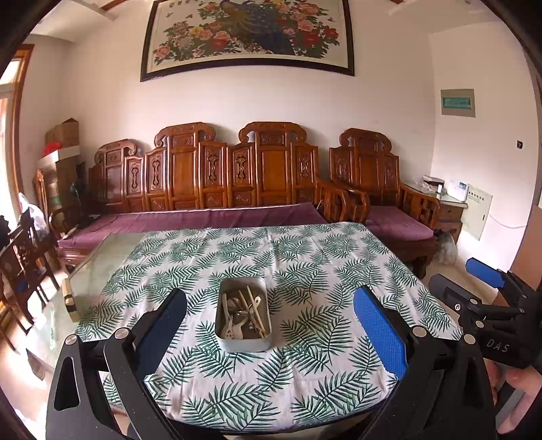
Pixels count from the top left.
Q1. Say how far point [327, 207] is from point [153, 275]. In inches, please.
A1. The distance is about 43.6 inches.

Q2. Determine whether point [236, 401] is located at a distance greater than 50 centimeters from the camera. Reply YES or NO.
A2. NO

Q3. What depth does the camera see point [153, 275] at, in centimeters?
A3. Maybe 63.4 centimeters.

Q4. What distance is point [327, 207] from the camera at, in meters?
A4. Roughly 1.354 meters.

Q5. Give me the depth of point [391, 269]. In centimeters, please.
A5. Depth: 67.2 centimeters.

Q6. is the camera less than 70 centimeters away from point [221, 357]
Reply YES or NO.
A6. YES

